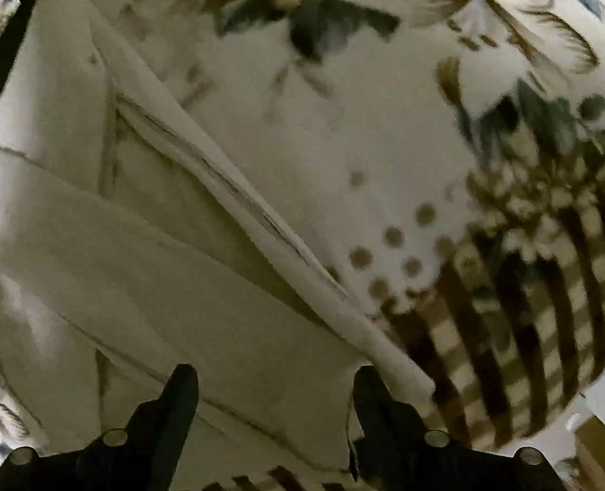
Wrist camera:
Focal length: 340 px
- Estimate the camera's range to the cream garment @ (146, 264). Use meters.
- 0.185 meters
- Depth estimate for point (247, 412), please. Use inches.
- 7.8 inches
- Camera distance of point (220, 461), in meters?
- 0.210 meters
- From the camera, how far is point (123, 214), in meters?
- 0.183 meters
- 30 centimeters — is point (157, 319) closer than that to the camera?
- yes
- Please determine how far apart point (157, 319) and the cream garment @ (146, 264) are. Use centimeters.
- 3.5 centimeters
